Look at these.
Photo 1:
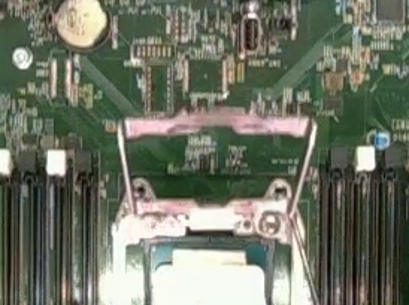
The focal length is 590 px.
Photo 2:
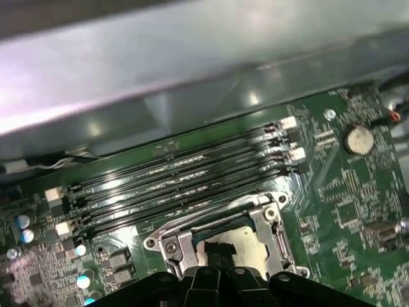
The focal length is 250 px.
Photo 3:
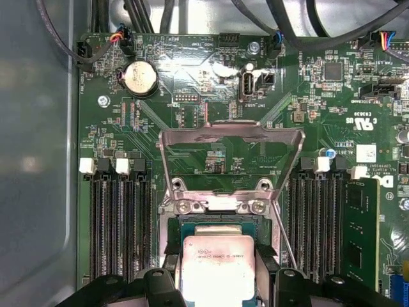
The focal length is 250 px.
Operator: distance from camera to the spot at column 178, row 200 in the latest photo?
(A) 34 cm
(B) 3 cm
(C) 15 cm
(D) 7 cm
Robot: C
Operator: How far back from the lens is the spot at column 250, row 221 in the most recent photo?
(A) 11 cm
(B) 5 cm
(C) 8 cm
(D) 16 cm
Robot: D
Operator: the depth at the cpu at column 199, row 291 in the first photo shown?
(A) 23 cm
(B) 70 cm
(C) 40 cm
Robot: A
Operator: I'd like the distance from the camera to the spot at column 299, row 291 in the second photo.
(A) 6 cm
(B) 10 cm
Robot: B
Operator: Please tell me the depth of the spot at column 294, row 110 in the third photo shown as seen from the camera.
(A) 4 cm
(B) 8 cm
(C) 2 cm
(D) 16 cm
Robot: D
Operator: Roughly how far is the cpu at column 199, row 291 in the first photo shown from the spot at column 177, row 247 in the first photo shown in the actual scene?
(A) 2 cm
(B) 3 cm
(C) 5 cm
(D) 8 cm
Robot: A
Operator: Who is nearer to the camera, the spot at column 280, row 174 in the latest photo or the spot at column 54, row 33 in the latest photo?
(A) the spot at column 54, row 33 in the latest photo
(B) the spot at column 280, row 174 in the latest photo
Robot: A
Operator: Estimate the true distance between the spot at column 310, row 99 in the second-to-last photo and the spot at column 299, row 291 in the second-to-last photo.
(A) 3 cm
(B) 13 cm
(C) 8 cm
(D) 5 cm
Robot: B
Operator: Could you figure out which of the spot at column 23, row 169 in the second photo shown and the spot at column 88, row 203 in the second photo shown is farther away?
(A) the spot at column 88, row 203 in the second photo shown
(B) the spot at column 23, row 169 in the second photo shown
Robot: A
